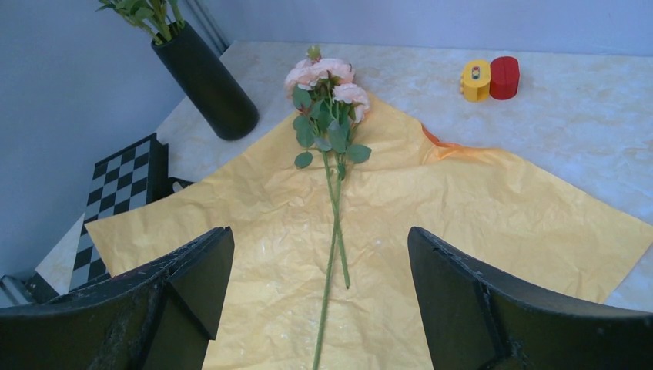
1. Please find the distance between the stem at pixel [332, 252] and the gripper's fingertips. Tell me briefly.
The stem at pixel [332, 252] is 31.1 cm away.
